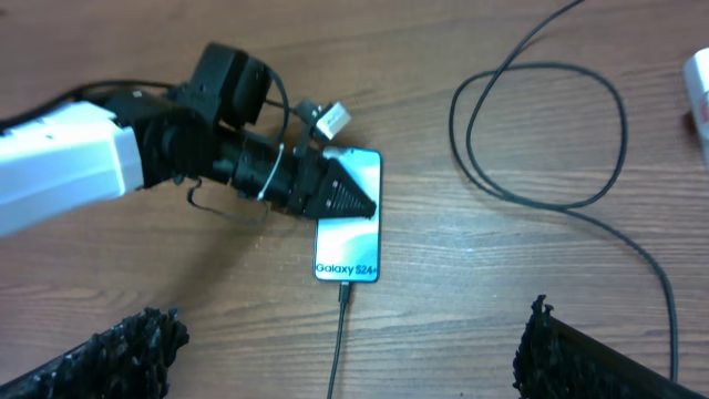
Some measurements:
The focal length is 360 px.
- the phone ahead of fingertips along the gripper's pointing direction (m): 0.29
